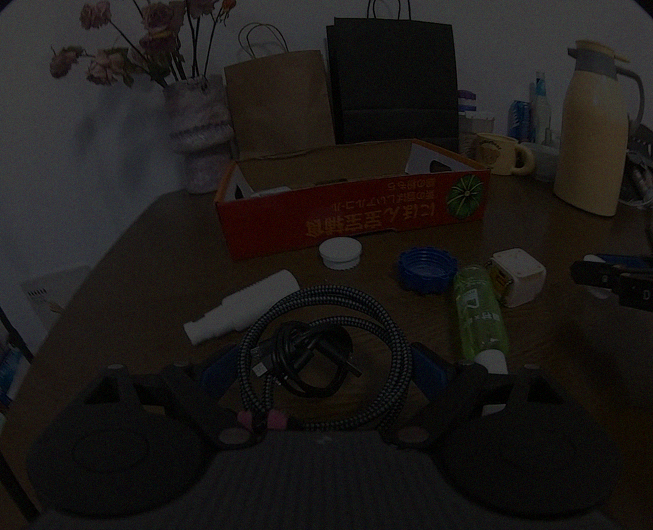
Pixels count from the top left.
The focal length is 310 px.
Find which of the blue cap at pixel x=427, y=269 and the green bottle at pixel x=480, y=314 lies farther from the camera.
The blue cap
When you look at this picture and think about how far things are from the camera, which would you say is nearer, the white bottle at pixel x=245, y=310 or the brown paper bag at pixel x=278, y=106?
The white bottle
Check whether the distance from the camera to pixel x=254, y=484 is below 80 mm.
Yes
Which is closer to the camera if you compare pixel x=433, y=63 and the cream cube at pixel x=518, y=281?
The cream cube at pixel x=518, y=281
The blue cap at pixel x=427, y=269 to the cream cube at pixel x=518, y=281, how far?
Approximately 82 mm
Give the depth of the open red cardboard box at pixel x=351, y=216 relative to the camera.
Approximately 320 mm
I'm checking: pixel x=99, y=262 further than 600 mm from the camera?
No
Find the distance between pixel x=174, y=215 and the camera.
Approximately 485 mm
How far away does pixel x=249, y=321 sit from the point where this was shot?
Approximately 226 mm
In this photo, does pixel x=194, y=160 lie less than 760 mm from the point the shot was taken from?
Yes
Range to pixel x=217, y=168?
Approximately 556 mm
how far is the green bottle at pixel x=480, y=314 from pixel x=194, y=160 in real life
Approximately 559 mm
